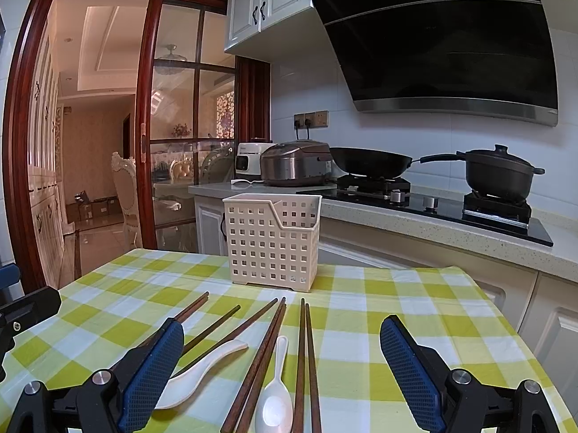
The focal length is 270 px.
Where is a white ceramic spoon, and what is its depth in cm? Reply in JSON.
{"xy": [275, 403], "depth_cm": 20.5}
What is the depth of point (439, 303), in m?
0.389
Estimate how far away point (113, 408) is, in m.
0.059
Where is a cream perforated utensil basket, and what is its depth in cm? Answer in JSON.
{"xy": [272, 243], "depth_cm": 43.4}
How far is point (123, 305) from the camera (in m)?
0.387
